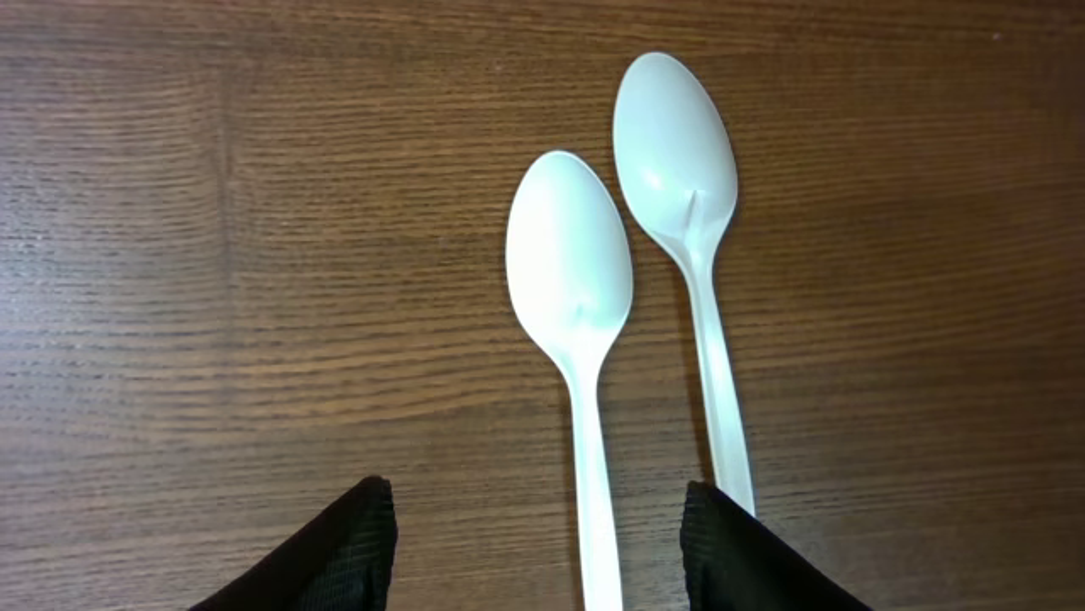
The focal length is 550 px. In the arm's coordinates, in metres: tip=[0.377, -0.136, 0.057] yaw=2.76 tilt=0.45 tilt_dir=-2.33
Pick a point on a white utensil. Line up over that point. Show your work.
White utensil: pixel (672, 145)
Going straight down, the gripper lands at: (496, 418)
Offset right in the image ≈ 0.052 m
Offset up in the image ≈ 0.081 m
Image right, in the arm's axes = (cos(yaw), sin(yaw)) = (cos(2.76), sin(2.76)) = (-0.928, 0.372)
Image up, in the arm's axes = (-sin(yaw), cos(yaw)) = (-0.372, -0.928)
Move = offset right × image right + offset up × image up = 0.052 × (-0.928, 0.372) + 0.081 × (-0.372, -0.928) = (-0.078, -0.056) m
New position = tip + move = (0.377, -0.136) + (-0.078, -0.056) = (0.299, -0.192) m
Distance to move = √((-0.078)² + (-0.056)²) = 0.096 m
Lined up before moving (within 0.02 m)? 0.096 ≥ 0.02, so no
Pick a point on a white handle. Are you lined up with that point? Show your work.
White handle: pixel (717, 381)
Going straight down, the gripper lands at: (496, 418)
Offset right in the image ≈ 0.069 m
Offset up in the image ≈ 0.010 m
Image right, in the arm's axes = (cos(yaw), sin(yaw)) = (cos(2.76), sin(2.76)) = (-0.928, 0.372)
Image up, in the arm's axes = (-sin(yaw), cos(yaw)) = (-0.372, -0.928)
Move = offset right × image right + offset up × image up = 0.069 × (-0.928, 0.372) + 0.010 × (-0.372, -0.928) = (-0.068, 0.016) m
New position = tip + move = (0.377, -0.136) + (-0.068, 0.016) = (0.309, -0.120) m
Distance to move = √((-0.068)² + 0.016²) = 0.070 m
Lined up (within 0.02 m)? 0.070 ≥ 0.02, so no
